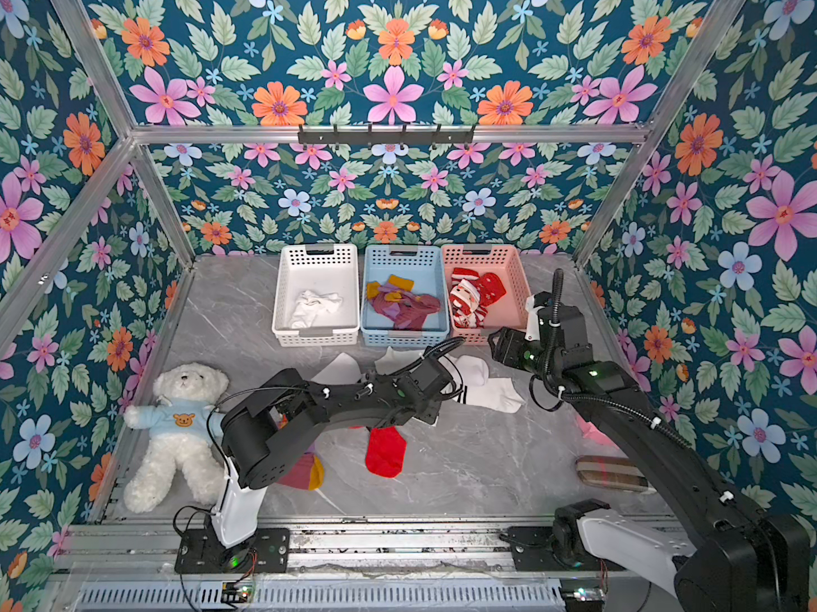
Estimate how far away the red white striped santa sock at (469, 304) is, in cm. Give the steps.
Opposite edges: (469, 280), (469, 328)
Physical size ≈ 12.1 cm
Size in the image = 328 - 280 = 48 px
Focal length ≈ 410 px
Distance = focal length * physical size / size in the image = 410 * 12.1 / 48 = 103.4 cm
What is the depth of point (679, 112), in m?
0.887
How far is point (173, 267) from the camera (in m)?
1.208
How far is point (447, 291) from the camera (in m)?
1.034
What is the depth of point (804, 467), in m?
0.645
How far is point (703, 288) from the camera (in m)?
0.829
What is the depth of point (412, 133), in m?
0.936
